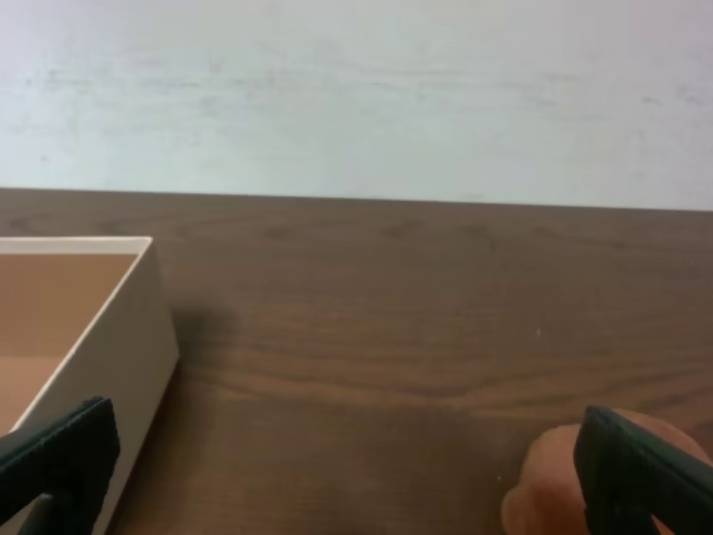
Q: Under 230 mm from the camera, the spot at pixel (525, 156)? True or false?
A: false
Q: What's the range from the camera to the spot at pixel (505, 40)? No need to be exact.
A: roughly 502 mm
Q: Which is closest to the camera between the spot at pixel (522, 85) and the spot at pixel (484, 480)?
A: the spot at pixel (484, 480)
